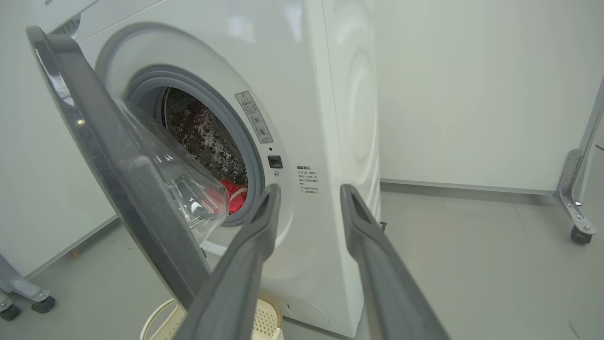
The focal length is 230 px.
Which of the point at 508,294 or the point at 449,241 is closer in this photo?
the point at 508,294

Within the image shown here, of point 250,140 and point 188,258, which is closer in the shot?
point 188,258

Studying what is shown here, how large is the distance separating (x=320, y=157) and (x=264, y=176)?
0.120 metres

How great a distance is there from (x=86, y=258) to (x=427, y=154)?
146.5 cm

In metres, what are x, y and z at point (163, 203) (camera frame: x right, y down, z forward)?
(-0.122, 0.014, 0.206)

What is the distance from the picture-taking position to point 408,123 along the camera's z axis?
797mm

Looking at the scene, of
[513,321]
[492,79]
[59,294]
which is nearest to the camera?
[513,321]

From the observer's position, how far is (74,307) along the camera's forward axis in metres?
0.765

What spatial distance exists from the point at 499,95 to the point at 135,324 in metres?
1.257

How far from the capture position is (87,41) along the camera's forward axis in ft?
1.240

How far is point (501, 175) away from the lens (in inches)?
30.62

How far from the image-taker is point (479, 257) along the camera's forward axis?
67.8 cm

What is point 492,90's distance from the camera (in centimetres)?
65.7

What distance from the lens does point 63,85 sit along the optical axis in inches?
6.62

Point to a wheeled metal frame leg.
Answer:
[574, 208]

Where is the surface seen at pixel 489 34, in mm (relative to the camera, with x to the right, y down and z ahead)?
(494, -402, 592)

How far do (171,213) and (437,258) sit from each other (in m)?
0.745

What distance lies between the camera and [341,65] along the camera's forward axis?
12.56 inches
